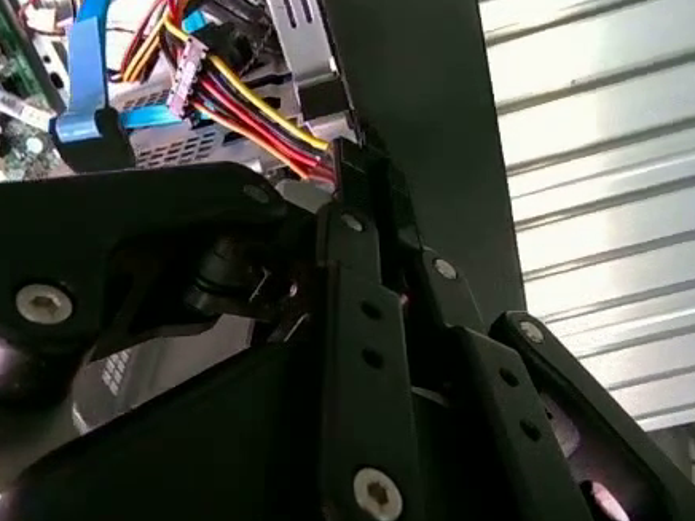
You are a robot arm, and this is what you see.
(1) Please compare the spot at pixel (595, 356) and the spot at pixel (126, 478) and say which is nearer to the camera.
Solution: The spot at pixel (126, 478)
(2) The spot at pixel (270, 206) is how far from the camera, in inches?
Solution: 4.4 inches
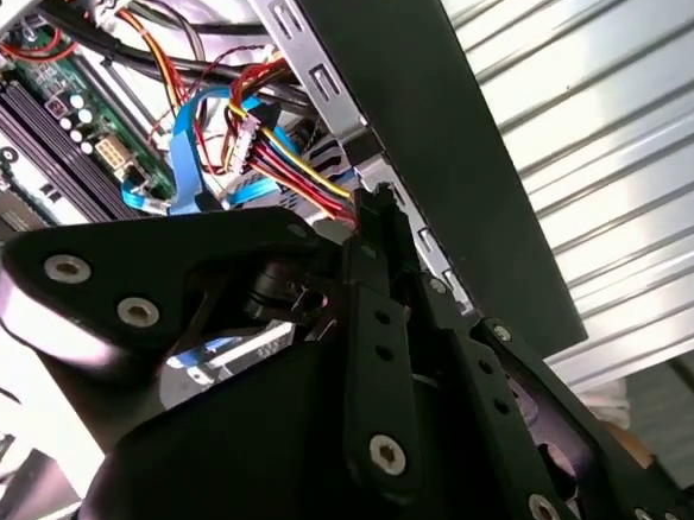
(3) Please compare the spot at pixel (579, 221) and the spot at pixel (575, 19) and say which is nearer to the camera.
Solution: The spot at pixel (575, 19)
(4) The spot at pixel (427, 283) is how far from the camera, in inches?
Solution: 4.9 inches
